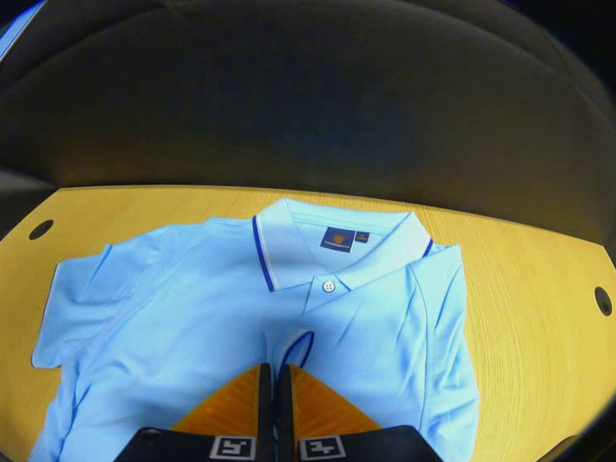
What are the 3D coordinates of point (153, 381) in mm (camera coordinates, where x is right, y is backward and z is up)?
(-96, -119, -109)

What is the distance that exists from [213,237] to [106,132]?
0.659 ft

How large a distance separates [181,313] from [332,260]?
0.435 ft

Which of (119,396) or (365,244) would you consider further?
(365,244)

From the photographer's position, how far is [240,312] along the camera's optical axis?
17.3cm

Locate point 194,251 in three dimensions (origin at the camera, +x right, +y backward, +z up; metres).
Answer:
(-0.100, -0.215, -0.020)

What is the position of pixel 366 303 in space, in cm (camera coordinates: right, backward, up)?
(4.4, -18.2, -5.9)

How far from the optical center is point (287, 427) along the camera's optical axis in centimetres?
7.1

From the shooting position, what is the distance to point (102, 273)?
181mm

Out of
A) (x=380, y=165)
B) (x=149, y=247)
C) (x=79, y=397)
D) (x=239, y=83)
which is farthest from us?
(x=380, y=165)

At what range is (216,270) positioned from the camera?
0.20m

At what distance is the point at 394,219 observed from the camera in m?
0.26

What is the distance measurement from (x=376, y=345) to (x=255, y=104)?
0.23m

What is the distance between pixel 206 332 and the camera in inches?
6.14

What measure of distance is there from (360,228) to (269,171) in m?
0.12

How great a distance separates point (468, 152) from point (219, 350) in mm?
288

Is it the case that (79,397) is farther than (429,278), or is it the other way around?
(429,278)

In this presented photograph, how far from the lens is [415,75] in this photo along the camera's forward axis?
15.7cm

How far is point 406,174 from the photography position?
256 millimetres

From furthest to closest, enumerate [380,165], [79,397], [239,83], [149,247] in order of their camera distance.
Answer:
[380,165] > [149,247] > [239,83] > [79,397]

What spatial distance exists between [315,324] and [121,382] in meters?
0.14

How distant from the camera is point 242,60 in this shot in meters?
0.16

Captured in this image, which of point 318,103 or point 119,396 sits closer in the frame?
point 119,396
